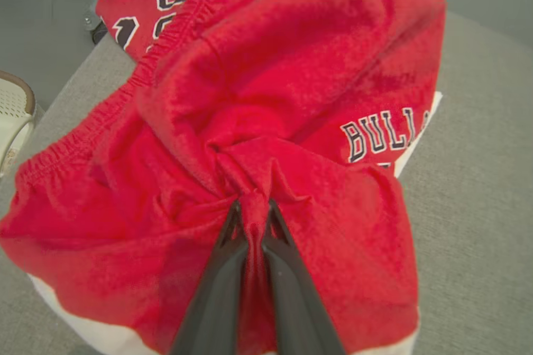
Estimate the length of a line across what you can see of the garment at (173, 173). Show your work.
Actual span ≈ 19.1 cm
Edge pixels: (17, 173), (393, 173)
Span in the image = 393 - 17 = 376 px
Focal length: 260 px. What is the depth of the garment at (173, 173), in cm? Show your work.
Depth = focal length · actual span / span in the image = 260 · 19.1 / 376 = 13.2 cm
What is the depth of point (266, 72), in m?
0.130
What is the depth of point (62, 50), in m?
0.571
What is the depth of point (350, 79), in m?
0.128
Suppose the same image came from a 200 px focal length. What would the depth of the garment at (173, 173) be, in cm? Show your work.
Depth = focal length · actual span / span in the image = 200 · 19.1 / 376 = 10.2 cm
